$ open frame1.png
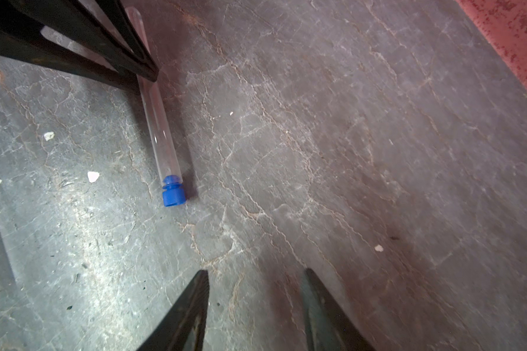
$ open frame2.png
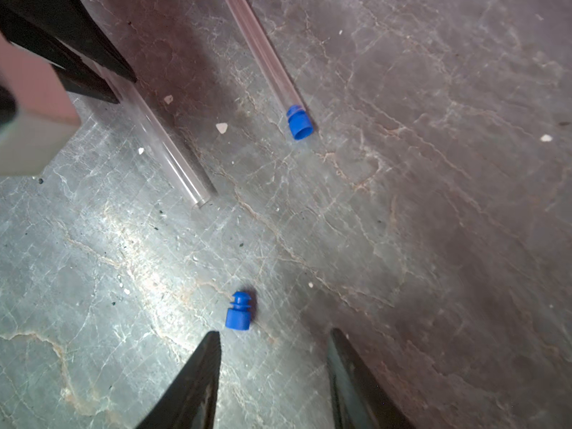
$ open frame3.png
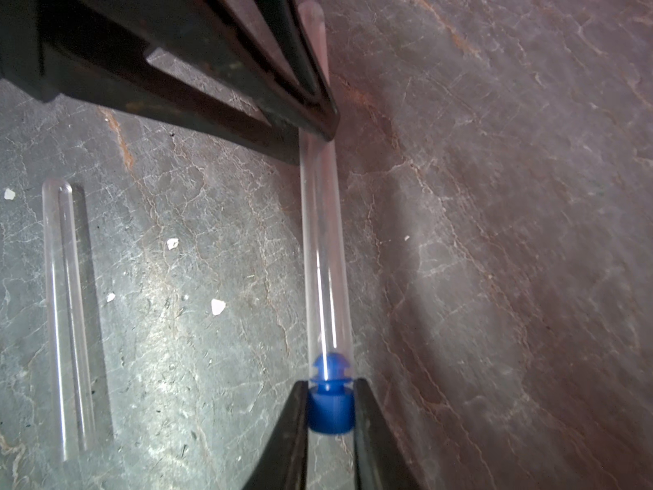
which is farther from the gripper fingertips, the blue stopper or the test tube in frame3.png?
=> the test tube
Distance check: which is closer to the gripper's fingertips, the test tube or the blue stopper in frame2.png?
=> the blue stopper
